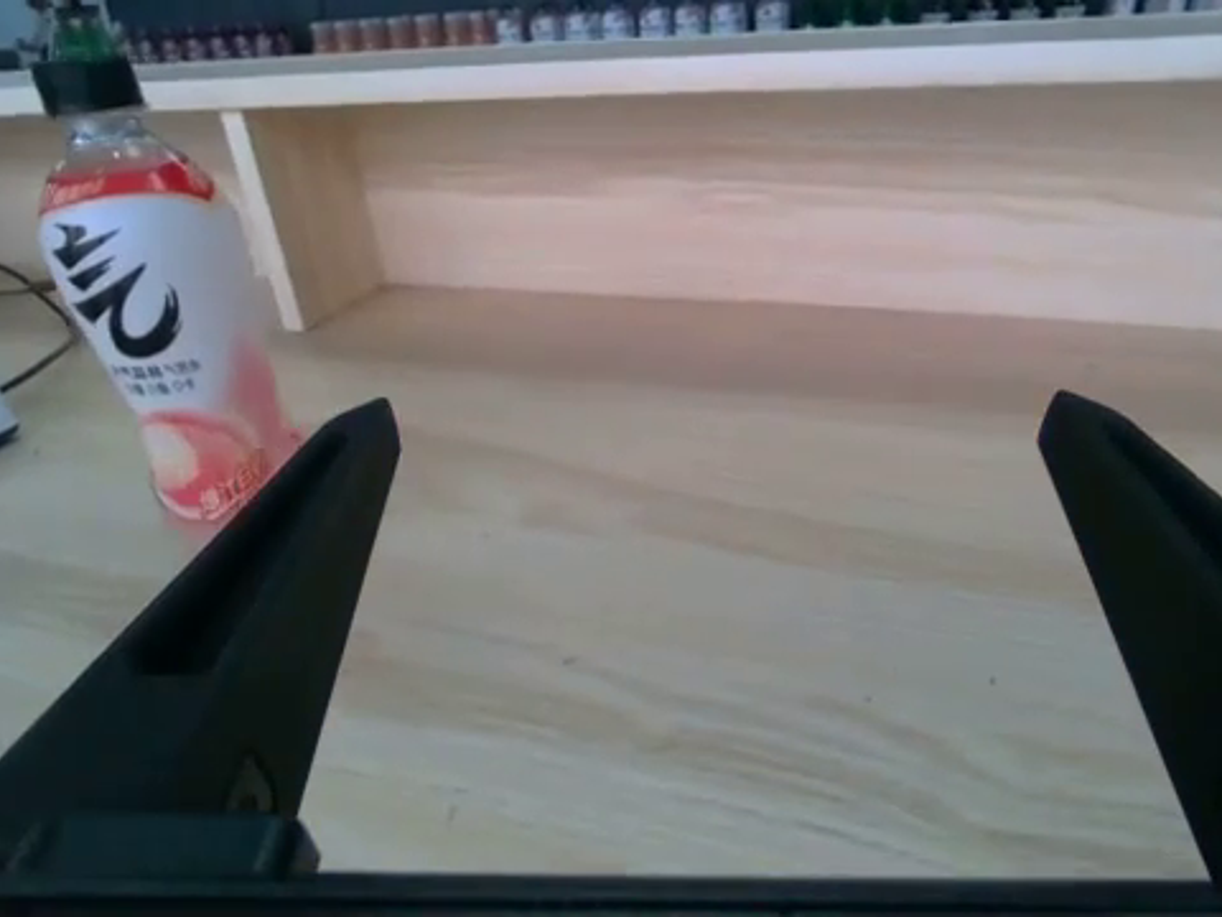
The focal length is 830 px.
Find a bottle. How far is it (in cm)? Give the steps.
Position in the image: (143, 245)
Endpoints: (78, 321), (243, 242)
Span in the image = √((243 - 78)² + (321 - 242)²) = 183 px
True span ≈ 6.4 cm
Depth = focal length × true span / span in the image = 830 × 6.4 / 183 = 29.0 cm
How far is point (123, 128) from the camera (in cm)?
28.8
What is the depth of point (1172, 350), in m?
0.442
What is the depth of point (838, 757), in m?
0.250
